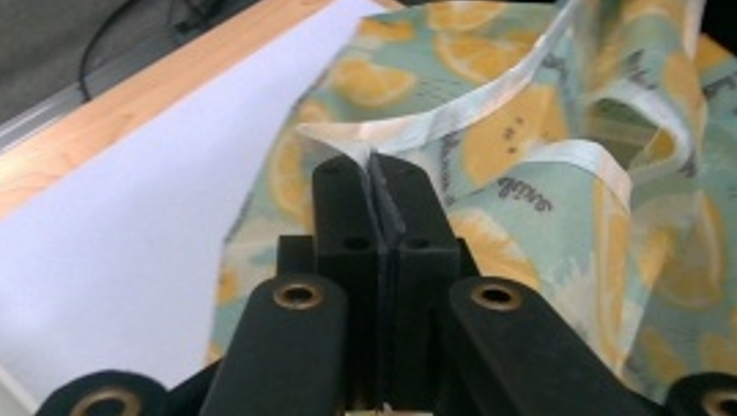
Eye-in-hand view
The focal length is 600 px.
Operator: Quick check: how far is the spot at pixel (160, 151) from the spot at pixel (497, 403)?
A: 13.0 cm
B: 62.7 cm
C: 22.0 cm
D: 37.1 cm
Robot: D
Operator: Compute the depth of the spot at pixel (176, 102) in camera coordinates.
A: 27.2 cm
B: 45.0 cm
Robot: B
Operator: Depth of the spot at pixel (64, 108) from the viewer?
A: 40.9 cm
B: 124.4 cm
C: 71.4 cm
D: 217.0 cm
Robot: B
Operator: please estimate depth for the spot at pixel (182, 140)
A: 40.4 cm
B: 20.4 cm
Robot: A
Operator: Which is farther from the spot the photo was taken from, the spot at pixel (160, 151) or the spot at pixel (497, 403)?
A: the spot at pixel (160, 151)
B: the spot at pixel (497, 403)
Robot: A
Operator: Compared to the spot at pixel (335, 28), how much farther from the lens is the spot at pixel (113, 34)?
A: 50.3 cm
B: 91.5 cm
Robot: B
